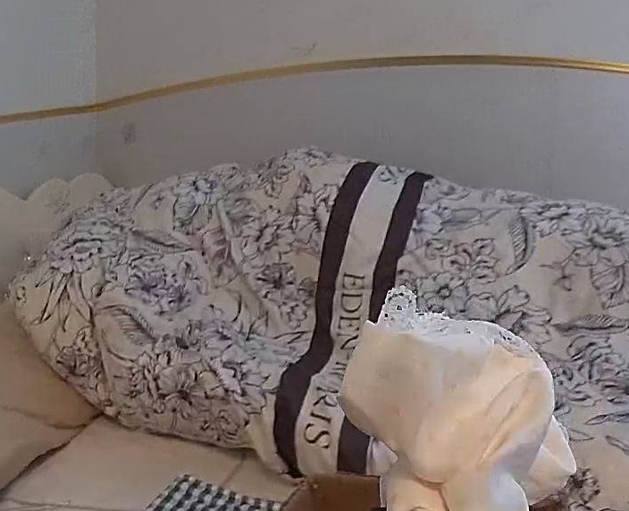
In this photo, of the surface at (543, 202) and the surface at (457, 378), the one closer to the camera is the surface at (457, 378).
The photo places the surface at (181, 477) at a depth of 66.1 cm.
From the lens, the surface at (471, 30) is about 122.5 cm away.
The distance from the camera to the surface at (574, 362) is 67.9 cm.
